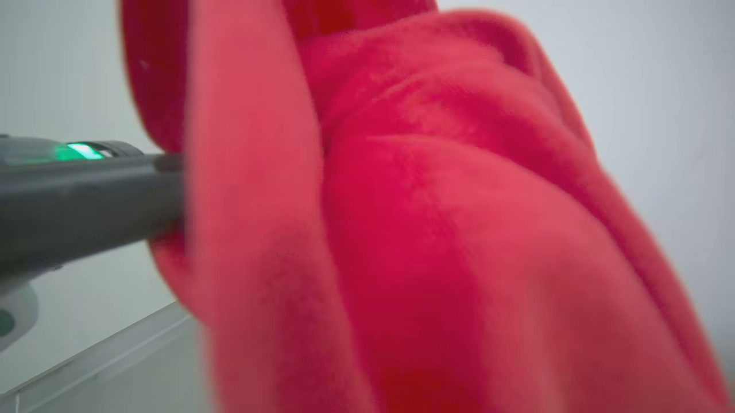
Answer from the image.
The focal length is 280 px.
### How far away from the viewer does the spot at pixel (623, 116) sit?
A) 0.18 metres
B) 0.26 metres
C) 0.36 metres
C) 0.36 metres

### distance from the spot at pixel (657, 35) to the spot at pixel (640, 179)?
A) 0.06 metres
B) 0.11 metres
C) 0.18 metres
C) 0.18 metres

### Which is more close to camera, the spot at pixel (657, 35) or the spot at pixel (640, 179)?
A) the spot at pixel (657, 35)
B) the spot at pixel (640, 179)
A) the spot at pixel (657, 35)

### From the camera's point of view, is the spot at pixel (637, 141) more than 0.7 metres away?
A) No
B) Yes
A) No

### What is the true 3D distance from the spot at pixel (615, 97) to the spot at pixel (637, 141)?
A) 0.12 metres
B) 0.07 metres
B) 0.07 metres

